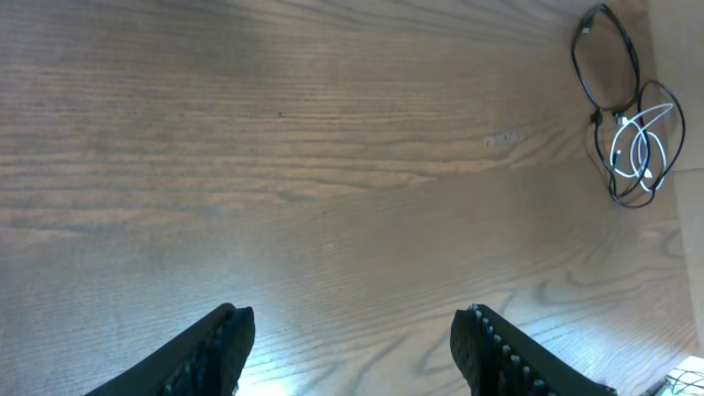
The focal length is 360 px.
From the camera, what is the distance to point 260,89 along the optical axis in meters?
0.37

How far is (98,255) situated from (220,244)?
98 millimetres

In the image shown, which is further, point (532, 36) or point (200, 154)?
point (532, 36)

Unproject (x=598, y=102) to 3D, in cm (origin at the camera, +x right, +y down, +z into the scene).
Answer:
(44.7, -17.5, 64.8)

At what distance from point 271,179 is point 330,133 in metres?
0.09

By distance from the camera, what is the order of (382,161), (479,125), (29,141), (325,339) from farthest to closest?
(479,125)
(382,161)
(325,339)
(29,141)

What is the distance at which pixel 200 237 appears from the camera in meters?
0.33

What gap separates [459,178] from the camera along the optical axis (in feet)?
1.58

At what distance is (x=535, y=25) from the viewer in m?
0.58

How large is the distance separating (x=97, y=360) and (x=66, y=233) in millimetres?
108

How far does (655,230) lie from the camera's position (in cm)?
71.1

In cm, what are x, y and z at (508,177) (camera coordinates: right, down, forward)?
(22.8, -3.1, 52.8)

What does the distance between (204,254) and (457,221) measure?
313mm

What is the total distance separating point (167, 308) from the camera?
318mm

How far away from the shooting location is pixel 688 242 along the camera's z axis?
753mm

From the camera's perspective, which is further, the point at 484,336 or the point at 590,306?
the point at 590,306

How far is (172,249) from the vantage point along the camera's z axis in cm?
32.3

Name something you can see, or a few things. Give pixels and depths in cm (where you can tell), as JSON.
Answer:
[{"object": "black cable", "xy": [596, 116]}, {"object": "counter", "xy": [275, 165], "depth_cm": 37.1}]
